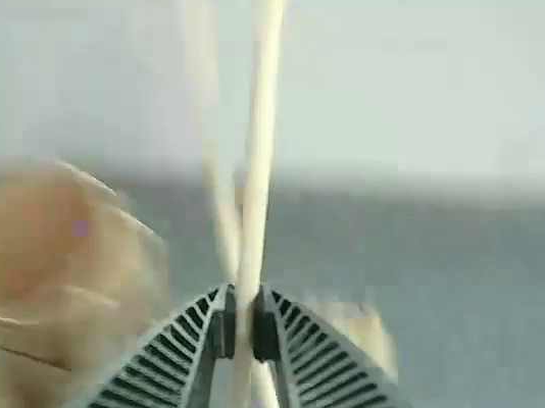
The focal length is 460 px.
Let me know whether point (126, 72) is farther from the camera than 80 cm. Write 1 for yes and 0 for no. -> 0
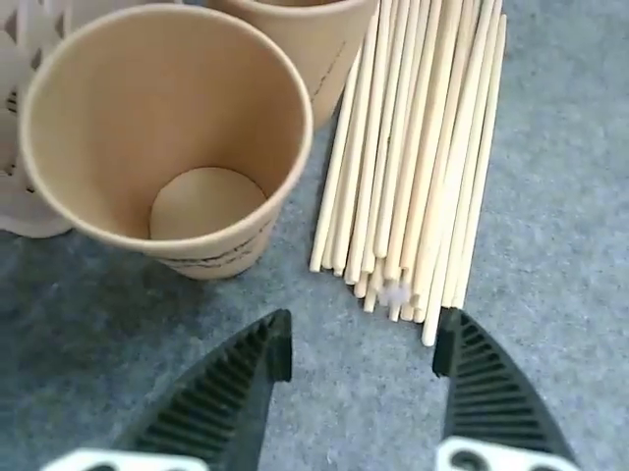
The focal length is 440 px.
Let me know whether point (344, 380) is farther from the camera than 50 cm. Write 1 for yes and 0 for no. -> 0
